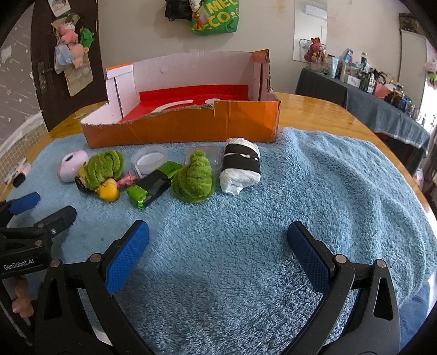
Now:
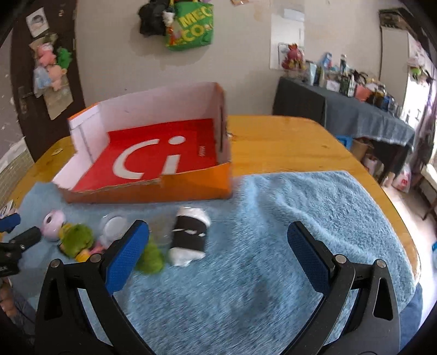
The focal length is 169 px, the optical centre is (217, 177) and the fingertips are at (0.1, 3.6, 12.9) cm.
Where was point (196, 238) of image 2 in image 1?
[252, 161]
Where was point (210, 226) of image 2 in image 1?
[260, 158]
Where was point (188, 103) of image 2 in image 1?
[224, 69]
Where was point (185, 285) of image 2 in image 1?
[236, 214]
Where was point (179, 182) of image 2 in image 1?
[231, 112]
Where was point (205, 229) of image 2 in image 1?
[257, 157]
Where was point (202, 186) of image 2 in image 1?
[251, 121]
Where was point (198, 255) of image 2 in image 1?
[253, 179]
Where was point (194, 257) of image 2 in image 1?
[248, 181]
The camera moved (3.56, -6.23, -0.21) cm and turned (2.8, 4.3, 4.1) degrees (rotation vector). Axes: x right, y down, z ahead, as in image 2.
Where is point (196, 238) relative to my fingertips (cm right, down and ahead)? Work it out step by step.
Same point in image 1: (252, 161)
Lens distortion: small
Without the rotation = (252, 161) rotated by (-2.8, -4.3, -4.1) degrees = (238, 167)
Shift in y = 167 − 238 = -71 px
Pixels from centre = 167 − 177 = -10 px
Depth = (focal length × move down − pixels from centre × move ahead) ÷ shift = (169 × (-6.23) − (-10) × (-0.21)) ÷ (-71) = (-1052.87 − 2.1) ÷ (-71) = -1054.97 ÷ (-71) = 14.9 cm
Right of the camera ≈ -1.9 cm
Down from the camera ≈ 5.6 cm
Offset = (right, down, depth) − fingertips = (-1.9, 5.6, 14.9) − (0.1, 3.6, 12.9) = (-2.0, 2.0, 2.0) cm
Would closing now pinch that exact spot? no
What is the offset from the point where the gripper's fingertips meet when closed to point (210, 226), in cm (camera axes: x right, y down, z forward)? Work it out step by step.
Same point in image 1: (260, 158)
Lens distortion: small
Without the rotation = (260, 158) rotated by (-2.8, -4.3, -4.1) degrees = (245, 164)
Shift in y = 164 − 226 = -62 px
Pixels from centre = 164 − 177 = -13 px
Depth = (focal length × move down − pixels from centre × move ahead) ÷ shift = (169 × (-6.23) − (-13) × (-0.21)) ÷ (-62) = (-1052.87 − 2.73) ÷ (-62) = -1055.6 ÷ (-62) = 17.0 cm
Right of the camera ≈ -0.8 cm
Down from the camera ≈ 5.1 cm
Offset = (right, down, depth) − fingertips = (-0.8, 5.1, 17.0) − (0.1, 3.6, 12.9) = (-0.9, 1.5, 4.1) cm
Would closing now pinch that exact spot? no
